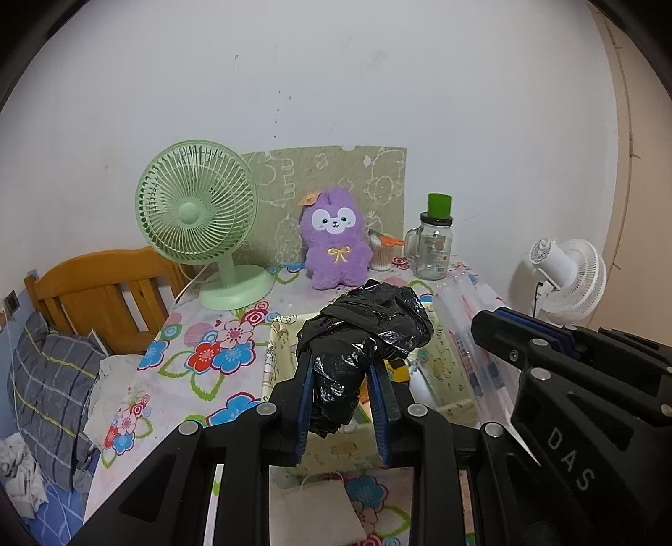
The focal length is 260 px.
- depth difference (the spot at pixel 453,214 farther than the spot at pixel 261,113) (mm): 177
- direct distance the spot at pixel 485,232–the spot at pixel 132,326 (mm): 1166
- the spot at pixel 164,344 distance from viewpoint (mm): 389
